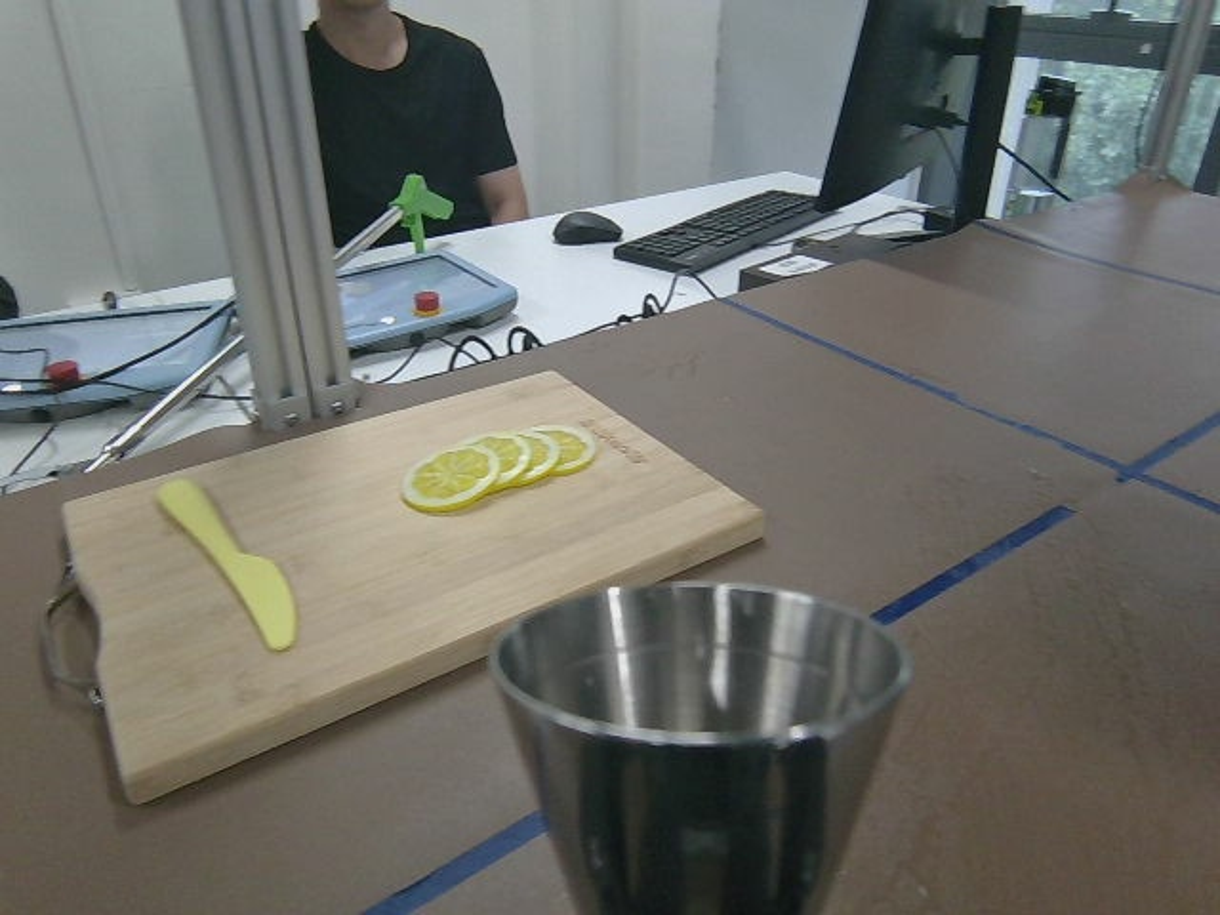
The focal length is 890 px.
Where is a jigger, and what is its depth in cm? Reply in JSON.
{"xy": [738, 801], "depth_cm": 9.1}
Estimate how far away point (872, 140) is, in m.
1.000
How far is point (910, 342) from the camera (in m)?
0.755
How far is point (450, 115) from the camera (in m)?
1.579
